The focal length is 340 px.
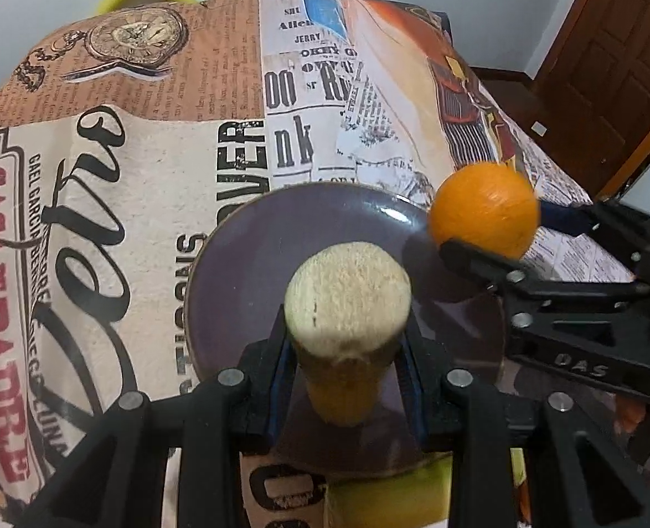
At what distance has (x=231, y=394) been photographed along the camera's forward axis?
0.247ft

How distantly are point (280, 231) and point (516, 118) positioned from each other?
1.750 meters

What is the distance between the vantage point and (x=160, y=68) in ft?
0.908

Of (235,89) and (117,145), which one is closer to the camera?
(117,145)

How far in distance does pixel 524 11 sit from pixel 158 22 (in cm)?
184.9

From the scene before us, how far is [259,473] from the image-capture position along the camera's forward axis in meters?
0.149

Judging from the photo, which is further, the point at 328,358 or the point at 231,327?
the point at 231,327

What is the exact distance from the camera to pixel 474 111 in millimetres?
325

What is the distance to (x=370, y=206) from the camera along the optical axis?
9.22 inches

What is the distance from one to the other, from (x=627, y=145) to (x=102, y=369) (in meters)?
2.111

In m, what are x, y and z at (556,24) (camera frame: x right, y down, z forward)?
(1.318, -1.340, 1.237)

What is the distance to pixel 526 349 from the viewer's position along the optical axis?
0.107 m

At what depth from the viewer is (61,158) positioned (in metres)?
0.207

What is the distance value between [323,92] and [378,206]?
0.471 feet

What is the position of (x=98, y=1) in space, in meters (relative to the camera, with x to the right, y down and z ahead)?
(-0.724, -0.761, 0.627)

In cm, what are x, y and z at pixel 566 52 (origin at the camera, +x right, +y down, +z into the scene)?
(137.0, -117.0, 129.3)

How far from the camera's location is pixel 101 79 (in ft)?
0.782

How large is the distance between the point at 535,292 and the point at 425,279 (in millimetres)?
107

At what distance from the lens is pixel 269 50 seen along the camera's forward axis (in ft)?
1.059

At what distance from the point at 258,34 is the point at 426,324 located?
0.363 m

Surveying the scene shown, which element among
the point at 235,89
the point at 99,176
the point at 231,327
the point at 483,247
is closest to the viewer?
the point at 483,247

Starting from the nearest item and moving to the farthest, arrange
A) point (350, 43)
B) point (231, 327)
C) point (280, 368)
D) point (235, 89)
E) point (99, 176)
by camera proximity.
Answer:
1. point (280, 368)
2. point (231, 327)
3. point (99, 176)
4. point (235, 89)
5. point (350, 43)

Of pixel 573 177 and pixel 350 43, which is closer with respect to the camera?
pixel 350 43
